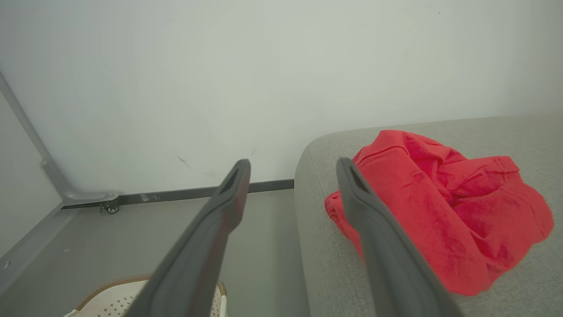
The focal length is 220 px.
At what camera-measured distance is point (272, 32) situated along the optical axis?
60.7 centimetres

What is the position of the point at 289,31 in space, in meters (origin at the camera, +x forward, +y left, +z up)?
(0.606, -0.022, 0.403)

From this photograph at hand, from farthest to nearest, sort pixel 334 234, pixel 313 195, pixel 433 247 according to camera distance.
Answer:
pixel 313 195
pixel 334 234
pixel 433 247

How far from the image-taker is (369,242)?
0.245ft

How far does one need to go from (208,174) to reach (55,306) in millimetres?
580

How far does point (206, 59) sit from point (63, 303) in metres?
0.799

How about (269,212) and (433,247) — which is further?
(269,212)

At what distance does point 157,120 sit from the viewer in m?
0.739

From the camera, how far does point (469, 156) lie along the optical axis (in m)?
0.354

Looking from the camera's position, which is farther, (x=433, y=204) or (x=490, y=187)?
(x=490, y=187)

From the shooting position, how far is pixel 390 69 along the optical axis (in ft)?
2.184

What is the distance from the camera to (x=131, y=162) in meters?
0.819

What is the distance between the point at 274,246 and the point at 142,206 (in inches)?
23.33

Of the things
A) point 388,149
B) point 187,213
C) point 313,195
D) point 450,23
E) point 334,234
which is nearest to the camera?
point 388,149

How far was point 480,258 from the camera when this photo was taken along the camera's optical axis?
0.617 ft

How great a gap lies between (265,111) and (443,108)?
60.9 cm

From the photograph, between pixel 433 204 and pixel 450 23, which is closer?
pixel 433 204

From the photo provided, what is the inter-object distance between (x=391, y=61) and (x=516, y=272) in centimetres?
63.3

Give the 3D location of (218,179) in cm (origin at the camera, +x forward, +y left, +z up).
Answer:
(87.6, 25.5, -1.7)

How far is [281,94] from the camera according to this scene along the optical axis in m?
0.707

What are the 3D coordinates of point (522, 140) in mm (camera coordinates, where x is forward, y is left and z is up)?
(382, -442, 64)

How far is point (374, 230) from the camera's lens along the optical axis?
0.073 m

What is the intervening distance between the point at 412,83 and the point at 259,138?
535mm
